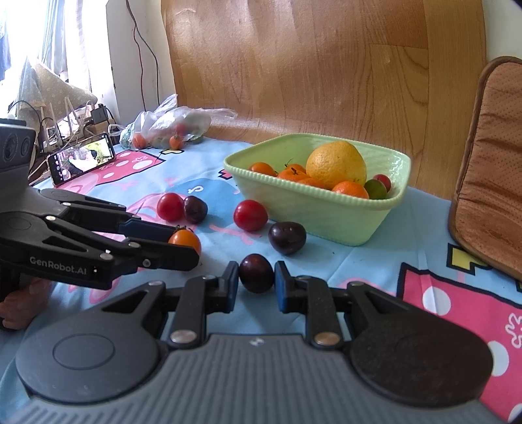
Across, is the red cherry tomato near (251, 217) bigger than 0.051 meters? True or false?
False
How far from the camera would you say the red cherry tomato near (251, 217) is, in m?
0.209
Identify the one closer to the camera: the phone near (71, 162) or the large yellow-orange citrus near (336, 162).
large yellow-orange citrus
